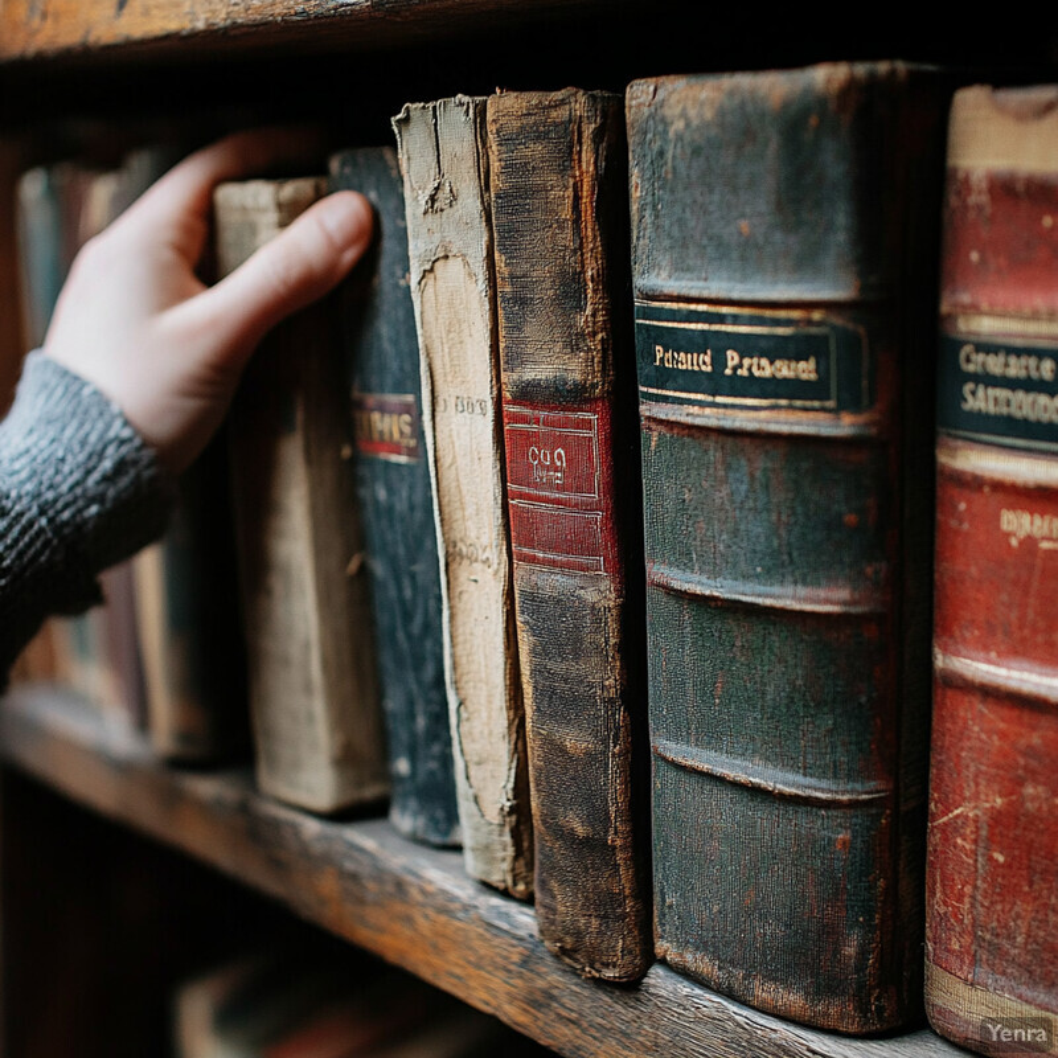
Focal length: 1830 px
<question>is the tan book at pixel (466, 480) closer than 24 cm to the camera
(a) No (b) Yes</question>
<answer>a</answer>
